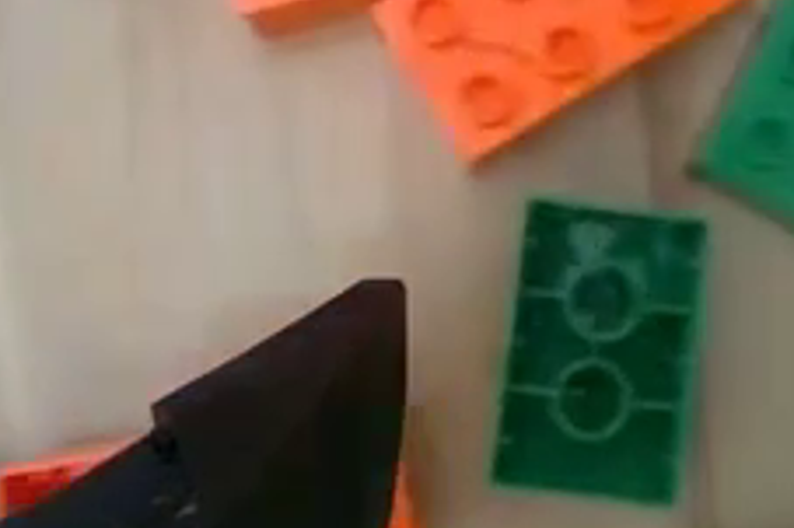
In reality, the small green block at <603, 337> is 30 millimeters wide.
A ruler laid along the small green block at <603, 337> would read about 46 millimeters.
Along the camera's viewing axis, the small green block at <603, 337> is 183 millimeters out.
